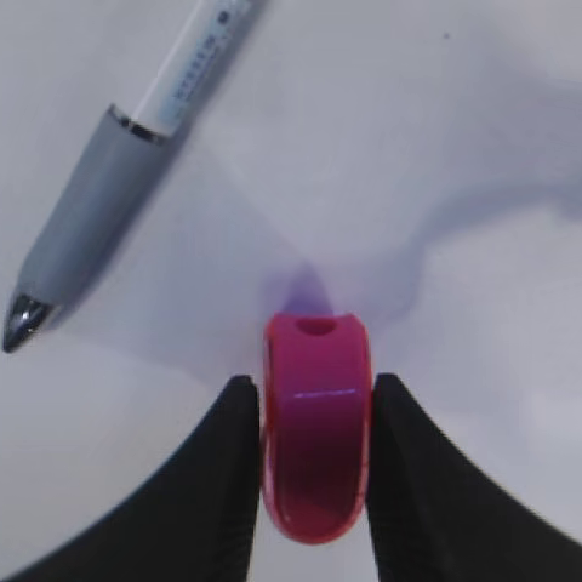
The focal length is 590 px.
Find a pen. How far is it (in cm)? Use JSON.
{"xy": [107, 220], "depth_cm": 11.3}
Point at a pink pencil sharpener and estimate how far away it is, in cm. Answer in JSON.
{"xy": [315, 424], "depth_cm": 10.4}
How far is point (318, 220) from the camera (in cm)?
12.5
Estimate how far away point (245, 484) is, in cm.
9.7
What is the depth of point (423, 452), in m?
0.087
